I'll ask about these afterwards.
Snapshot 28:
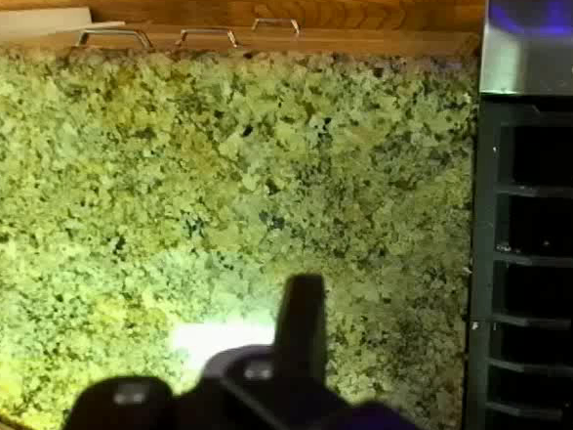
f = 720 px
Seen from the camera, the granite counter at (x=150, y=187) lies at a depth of 695 mm.
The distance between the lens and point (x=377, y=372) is 681 mm.
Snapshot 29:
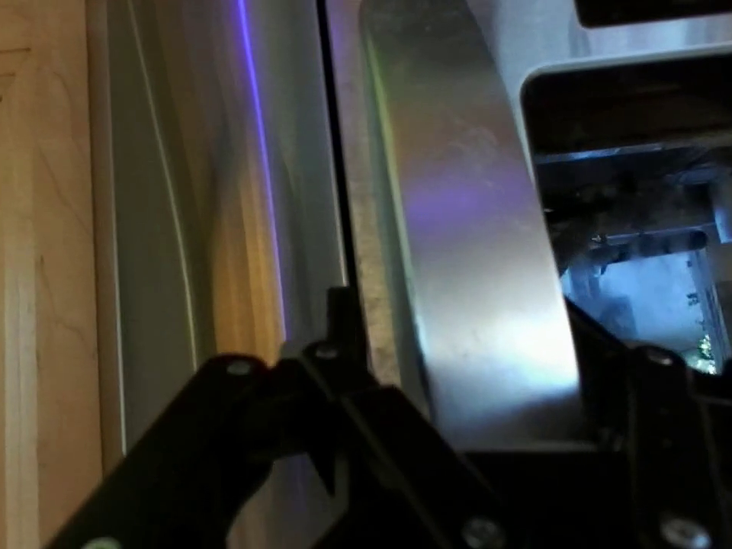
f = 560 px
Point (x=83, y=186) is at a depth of 262 mm.
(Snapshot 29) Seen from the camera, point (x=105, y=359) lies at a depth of 247 mm.
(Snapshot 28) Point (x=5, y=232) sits 752 mm from the camera.
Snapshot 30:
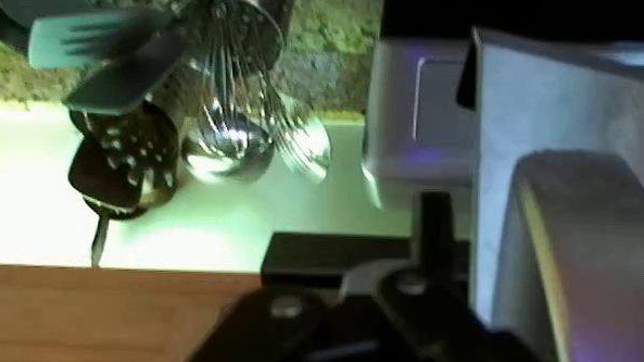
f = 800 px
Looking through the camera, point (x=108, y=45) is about 746 mm away.
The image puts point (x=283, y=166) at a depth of 890 mm.
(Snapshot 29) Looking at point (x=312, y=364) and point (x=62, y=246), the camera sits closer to point (x=312, y=364).
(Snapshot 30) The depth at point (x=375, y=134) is 785 mm.
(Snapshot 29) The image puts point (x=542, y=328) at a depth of 138 mm.
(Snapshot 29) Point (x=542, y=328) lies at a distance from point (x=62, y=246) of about 222 mm.
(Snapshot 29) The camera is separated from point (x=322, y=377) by 115 mm.
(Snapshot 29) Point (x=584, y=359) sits 134 mm from the camera.
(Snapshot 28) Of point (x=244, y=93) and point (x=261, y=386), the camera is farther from point (x=244, y=93).
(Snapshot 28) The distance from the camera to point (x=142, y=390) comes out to 111 mm.
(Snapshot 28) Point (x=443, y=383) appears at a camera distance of 664 mm.
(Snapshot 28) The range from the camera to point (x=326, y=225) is 655 mm.
